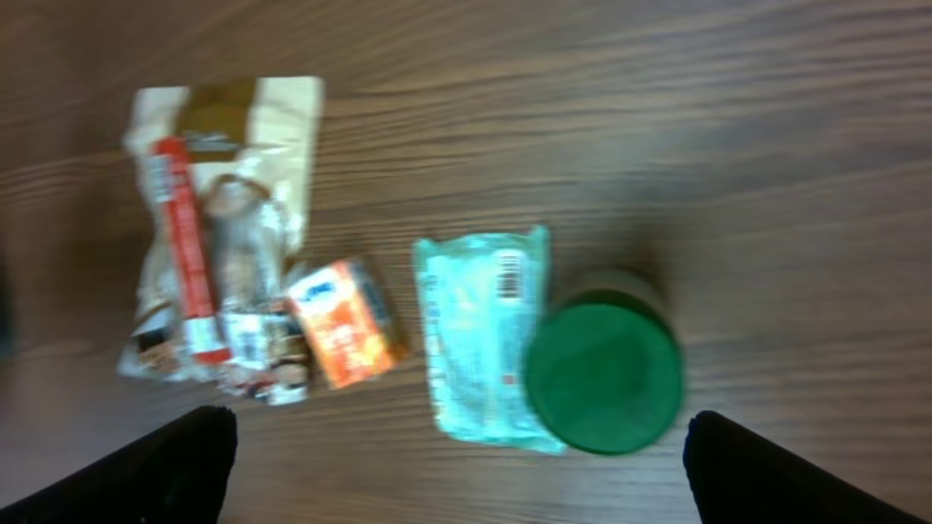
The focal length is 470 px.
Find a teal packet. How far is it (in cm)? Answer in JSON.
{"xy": [481, 270], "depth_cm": 27.0}
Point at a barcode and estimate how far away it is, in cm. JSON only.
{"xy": [160, 173], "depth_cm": 32.7}
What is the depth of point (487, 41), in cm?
26.9
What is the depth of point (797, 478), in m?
0.066
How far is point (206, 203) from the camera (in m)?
0.323
